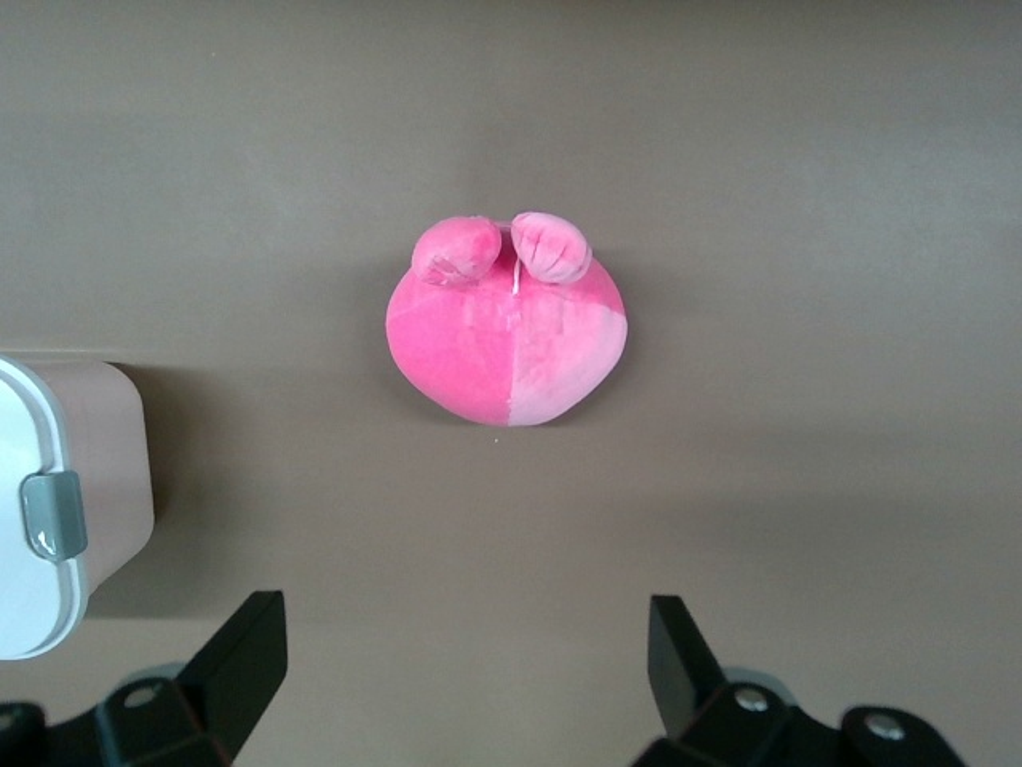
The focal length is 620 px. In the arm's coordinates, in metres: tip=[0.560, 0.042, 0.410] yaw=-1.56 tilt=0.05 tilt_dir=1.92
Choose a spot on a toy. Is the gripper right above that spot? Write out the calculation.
Toy: pixel (505, 312)
Spot straight below the gripper: (517, 410)
Error right in the picture: about -0.006 m
Error up in the picture: about 0.075 m
Picture right, in the arm's axes = (cos(yaw), sin(yaw)) = (cos(-1.56), sin(-1.56)) = (0.011, -1.000)
Picture up, in the arm's axes = (-sin(yaw), cos(yaw)) = (1.000, 0.011)
Move = error right * picture right + error up * picture up = -0.006 * (0.011, -1.000) + 0.075 * (1.000, 0.011) = (0.075, 0.007) m
Target = tip + move = (0.560, 0.042) + (0.075, 0.007) = (0.635, 0.049) m
Length of the move = sqrt(0.075^2 + 0.007^2) = 0.075 m
Lined up (within 0.02 m)? 0.075 >= 0.02, so no
